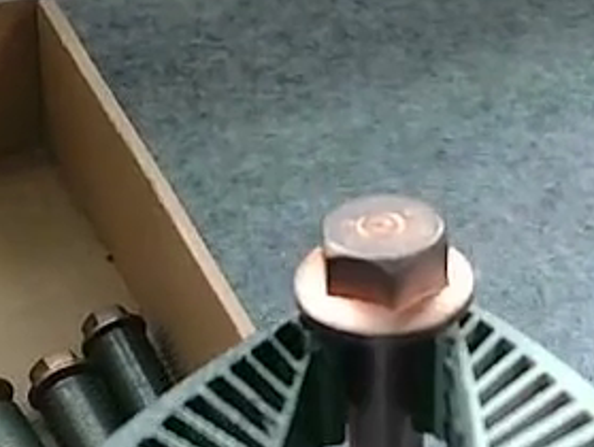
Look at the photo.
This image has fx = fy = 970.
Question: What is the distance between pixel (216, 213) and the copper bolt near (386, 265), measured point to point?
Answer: 0.246 m

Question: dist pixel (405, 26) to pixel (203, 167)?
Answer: 0.144 m

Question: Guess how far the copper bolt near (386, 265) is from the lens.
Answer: 0.112 m

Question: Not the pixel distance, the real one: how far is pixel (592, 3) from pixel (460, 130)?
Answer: 0.152 m

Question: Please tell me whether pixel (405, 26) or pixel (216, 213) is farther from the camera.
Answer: Pixel (405, 26)

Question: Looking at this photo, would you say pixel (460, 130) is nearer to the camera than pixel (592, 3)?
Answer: Yes

